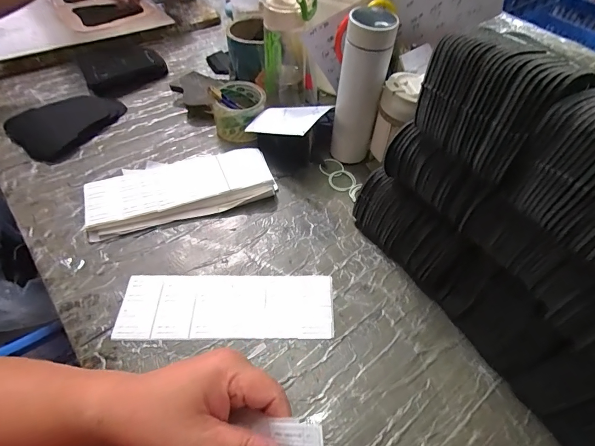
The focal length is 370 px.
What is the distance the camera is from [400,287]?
0.482 meters

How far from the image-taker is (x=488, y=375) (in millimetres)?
410

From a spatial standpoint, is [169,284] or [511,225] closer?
[511,225]

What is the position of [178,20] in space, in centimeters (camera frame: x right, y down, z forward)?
(-27.5, -47.2, 87.6)

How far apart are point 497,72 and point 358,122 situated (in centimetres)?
29.7

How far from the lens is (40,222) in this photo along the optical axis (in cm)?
51.9

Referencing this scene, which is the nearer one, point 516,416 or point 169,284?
point 516,416

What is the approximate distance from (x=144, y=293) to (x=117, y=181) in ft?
0.627

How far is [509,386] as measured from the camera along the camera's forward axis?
40.2 cm

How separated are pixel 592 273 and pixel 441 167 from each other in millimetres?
161

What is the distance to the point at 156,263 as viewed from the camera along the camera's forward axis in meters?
0.492

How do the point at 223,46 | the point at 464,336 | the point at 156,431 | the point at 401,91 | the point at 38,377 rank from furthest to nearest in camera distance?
the point at 223,46, the point at 401,91, the point at 464,336, the point at 38,377, the point at 156,431

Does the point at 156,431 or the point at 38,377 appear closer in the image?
the point at 156,431

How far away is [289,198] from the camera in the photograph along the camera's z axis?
0.575m

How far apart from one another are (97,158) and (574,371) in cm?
68.6

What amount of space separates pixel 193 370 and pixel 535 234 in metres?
0.300

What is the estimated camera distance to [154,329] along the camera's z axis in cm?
43.4

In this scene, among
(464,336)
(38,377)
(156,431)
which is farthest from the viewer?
(464,336)

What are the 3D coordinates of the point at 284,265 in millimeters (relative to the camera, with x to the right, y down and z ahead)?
(-16, 57, 498)

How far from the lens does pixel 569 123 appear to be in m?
0.254

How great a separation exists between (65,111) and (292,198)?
429 millimetres

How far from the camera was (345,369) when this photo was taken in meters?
0.414

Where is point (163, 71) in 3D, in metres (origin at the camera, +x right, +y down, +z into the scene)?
(-0.268, -0.305, 0.759)
